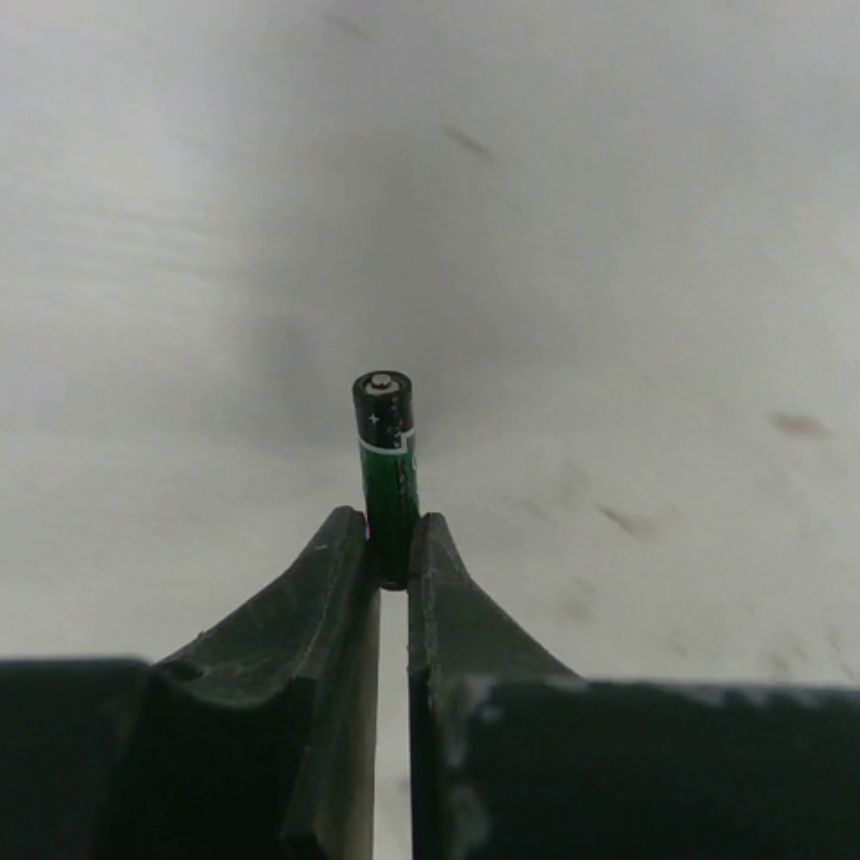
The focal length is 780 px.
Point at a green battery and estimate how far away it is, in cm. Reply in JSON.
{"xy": [384, 389], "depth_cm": 13.4}
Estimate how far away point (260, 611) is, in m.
0.09
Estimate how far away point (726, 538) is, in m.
0.19
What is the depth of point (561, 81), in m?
0.13
